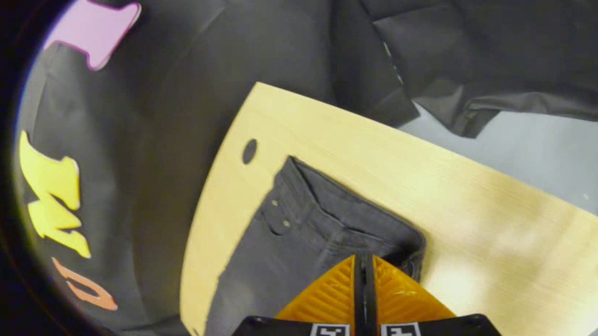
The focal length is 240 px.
How much extra depth does the spot at (231, 59) have over the spot at (514, 241) in centimetres? A rough figure will do.
Answer: 38
Please tell me the depth of the spot at (552, 86) as seen from the camera. (Unit: centimetres) A rough figure will do.
Answer: 40
Tell me the distance from the viewpoint to the spot at (170, 117). (Unit: centimetres) A rough figure will do.
Answer: 48
